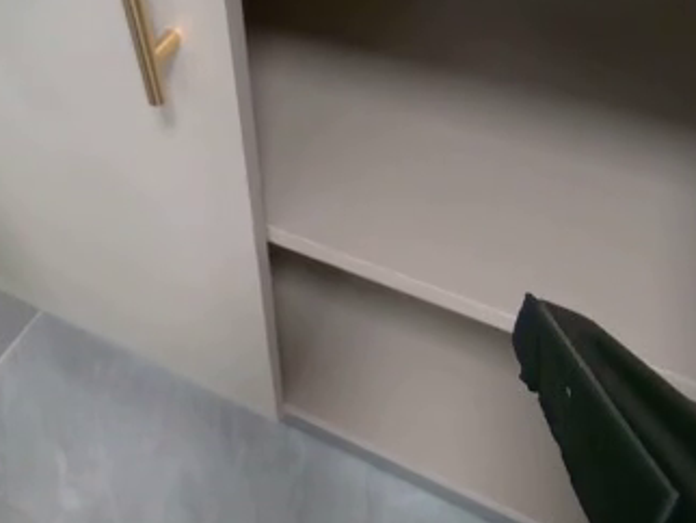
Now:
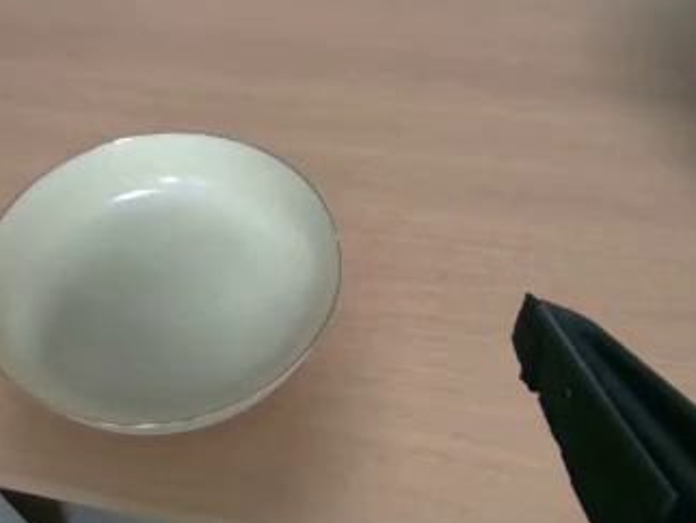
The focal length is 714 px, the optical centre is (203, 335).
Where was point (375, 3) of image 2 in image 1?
out of view
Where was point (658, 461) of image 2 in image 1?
on the gripper
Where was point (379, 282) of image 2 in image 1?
out of view
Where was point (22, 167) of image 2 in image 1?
out of view
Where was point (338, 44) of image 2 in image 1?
out of view
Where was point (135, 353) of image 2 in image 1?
out of view
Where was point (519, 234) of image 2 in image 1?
out of view
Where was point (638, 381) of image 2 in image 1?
on the gripper
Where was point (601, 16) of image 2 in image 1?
out of view
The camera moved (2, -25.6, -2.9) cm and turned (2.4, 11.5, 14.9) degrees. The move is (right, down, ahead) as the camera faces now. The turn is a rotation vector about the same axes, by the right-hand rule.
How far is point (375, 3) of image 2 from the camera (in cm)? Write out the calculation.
In image 1: out of view, so can't triangulate
Depth by eye ≈ 39.8 cm
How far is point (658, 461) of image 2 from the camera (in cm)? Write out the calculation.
In image 1: it moves with the camera, so can't triangulate
Depth by eye ≈ 8.5 cm
